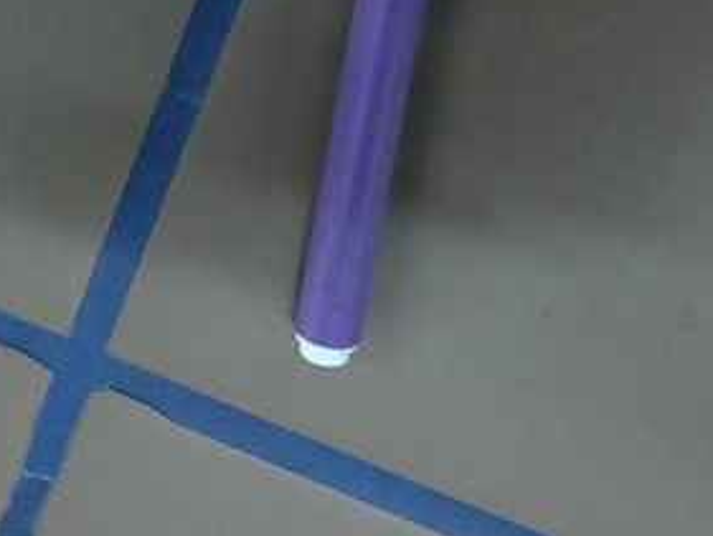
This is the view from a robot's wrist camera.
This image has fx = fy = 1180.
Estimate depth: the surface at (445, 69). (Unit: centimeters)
23.5
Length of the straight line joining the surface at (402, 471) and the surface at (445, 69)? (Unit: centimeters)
8.5
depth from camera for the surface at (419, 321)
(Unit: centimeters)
24.7
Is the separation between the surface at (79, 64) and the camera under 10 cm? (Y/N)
N
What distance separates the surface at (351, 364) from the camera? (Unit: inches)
9.8
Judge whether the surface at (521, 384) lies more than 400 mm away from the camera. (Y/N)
N
